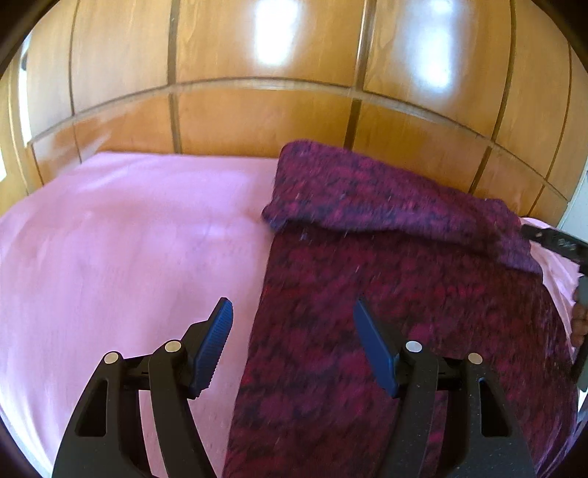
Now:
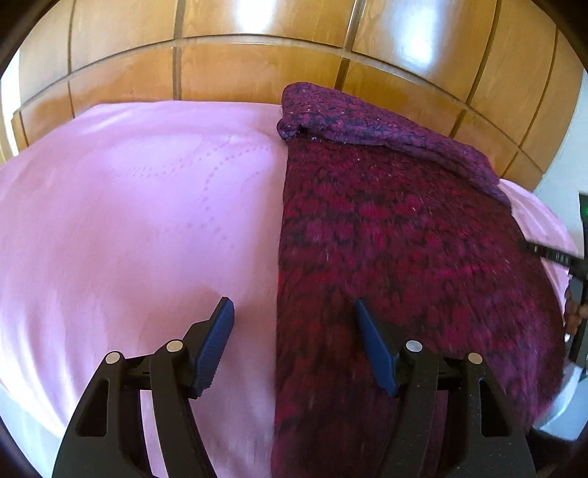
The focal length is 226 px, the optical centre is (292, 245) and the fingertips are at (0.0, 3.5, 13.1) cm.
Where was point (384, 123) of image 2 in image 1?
[397, 204]
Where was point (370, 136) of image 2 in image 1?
[377, 226]
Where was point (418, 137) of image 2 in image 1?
[439, 219]
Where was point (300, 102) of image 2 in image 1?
[293, 176]
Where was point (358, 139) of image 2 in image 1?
[362, 230]
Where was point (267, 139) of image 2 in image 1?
[251, 232]
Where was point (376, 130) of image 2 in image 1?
[386, 218]
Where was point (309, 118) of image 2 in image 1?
[298, 209]
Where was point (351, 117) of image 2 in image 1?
[354, 200]
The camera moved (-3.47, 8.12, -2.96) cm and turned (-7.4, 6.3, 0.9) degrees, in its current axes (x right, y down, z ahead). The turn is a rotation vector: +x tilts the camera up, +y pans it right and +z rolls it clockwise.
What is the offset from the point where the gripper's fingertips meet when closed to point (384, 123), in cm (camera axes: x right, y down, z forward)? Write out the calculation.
In image 1: (397, 204)
Lens distortion: too large to triangulate
Estimated depth ≈ 22.6 cm
Right of the camera ≈ 11.0 cm
Down from the camera ≈ -14.6 cm
From the fingertips = (right, down, depth) - fingertips = (11.0, -14.6, 22.6) - (0.0, 3.5, 13.1) = (11.0, -18.1, 9.5) cm
Between the fingers? no
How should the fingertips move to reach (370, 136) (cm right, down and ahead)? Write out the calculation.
In image 1: (377, 226)
Lens distortion: too large to triangulate
Estimated depth ≈ 22.9 cm
Right of the camera ≈ 9.0 cm
Down from the camera ≈ -12.5 cm
From the fingertips = (right, down, depth) - fingertips = (9.0, -12.5, 22.9) - (0.0, 3.5, 13.1) = (9.0, -16.0, 9.8) cm
Between the fingers? no
